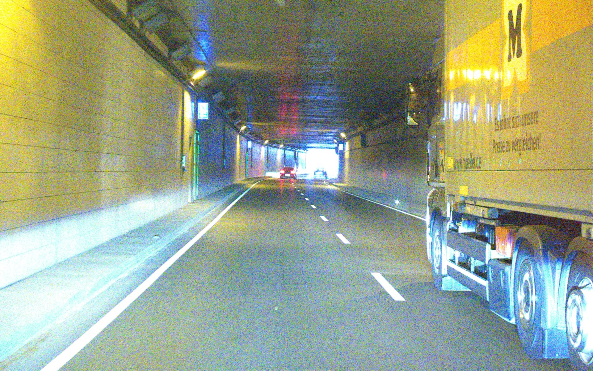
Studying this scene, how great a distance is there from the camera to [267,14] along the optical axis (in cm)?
2175

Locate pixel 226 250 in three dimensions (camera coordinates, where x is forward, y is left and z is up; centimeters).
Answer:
(1896, 122, -123)

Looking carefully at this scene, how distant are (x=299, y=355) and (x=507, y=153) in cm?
260

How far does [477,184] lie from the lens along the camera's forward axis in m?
11.0

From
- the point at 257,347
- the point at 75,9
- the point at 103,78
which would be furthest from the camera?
the point at 103,78

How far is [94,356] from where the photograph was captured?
863cm

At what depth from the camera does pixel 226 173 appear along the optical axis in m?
51.0

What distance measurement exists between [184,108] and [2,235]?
60.6 ft

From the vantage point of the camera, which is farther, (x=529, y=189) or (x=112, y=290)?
(x=112, y=290)

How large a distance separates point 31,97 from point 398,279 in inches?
232

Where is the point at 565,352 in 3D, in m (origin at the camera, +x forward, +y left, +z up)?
(8.08, -2.07, -1.29)

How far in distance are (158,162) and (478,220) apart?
12.8m

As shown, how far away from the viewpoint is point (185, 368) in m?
8.10

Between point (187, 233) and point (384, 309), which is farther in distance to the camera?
point (187, 233)

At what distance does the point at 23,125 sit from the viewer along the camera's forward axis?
1150 centimetres

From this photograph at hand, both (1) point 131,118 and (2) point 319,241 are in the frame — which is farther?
(2) point 319,241

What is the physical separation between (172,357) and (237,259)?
348 inches

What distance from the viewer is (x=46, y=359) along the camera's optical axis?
8422mm

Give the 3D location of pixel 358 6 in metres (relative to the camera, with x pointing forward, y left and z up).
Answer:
(20.36, -1.23, 3.36)

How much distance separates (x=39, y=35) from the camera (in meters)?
12.0

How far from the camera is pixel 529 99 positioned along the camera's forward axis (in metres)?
8.62

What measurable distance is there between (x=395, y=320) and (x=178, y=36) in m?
16.1

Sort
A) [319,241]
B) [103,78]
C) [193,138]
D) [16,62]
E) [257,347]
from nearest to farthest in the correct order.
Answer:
[257,347], [16,62], [103,78], [319,241], [193,138]
